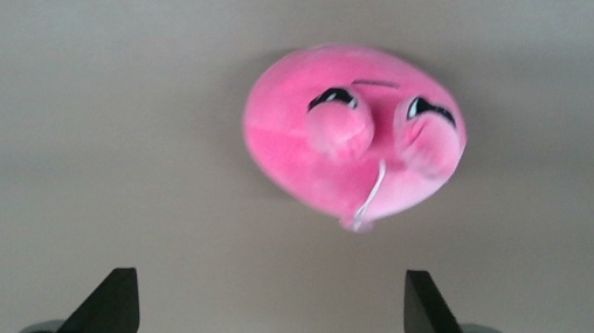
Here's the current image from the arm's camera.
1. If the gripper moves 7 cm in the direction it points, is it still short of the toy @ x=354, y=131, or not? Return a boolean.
True
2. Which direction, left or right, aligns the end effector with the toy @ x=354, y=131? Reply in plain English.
Confirmed: right.
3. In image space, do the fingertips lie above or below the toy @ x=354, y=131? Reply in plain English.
The fingertips appear below the toy @ x=354, y=131 in the image.
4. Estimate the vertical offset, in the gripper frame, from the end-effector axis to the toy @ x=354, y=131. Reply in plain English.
About 4.7 cm up.
